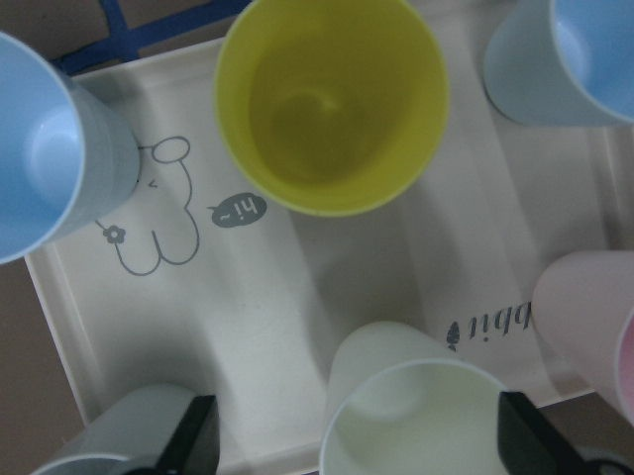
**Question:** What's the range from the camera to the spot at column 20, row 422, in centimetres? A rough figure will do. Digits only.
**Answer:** 24

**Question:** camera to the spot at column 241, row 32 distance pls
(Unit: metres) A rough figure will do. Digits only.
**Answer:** 0.14

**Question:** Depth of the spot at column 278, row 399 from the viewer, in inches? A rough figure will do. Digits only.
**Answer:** 10

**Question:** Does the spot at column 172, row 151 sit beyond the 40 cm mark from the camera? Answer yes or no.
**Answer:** no

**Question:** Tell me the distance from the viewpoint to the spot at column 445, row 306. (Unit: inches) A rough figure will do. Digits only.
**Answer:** 10

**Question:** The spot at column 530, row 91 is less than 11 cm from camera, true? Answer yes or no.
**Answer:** no

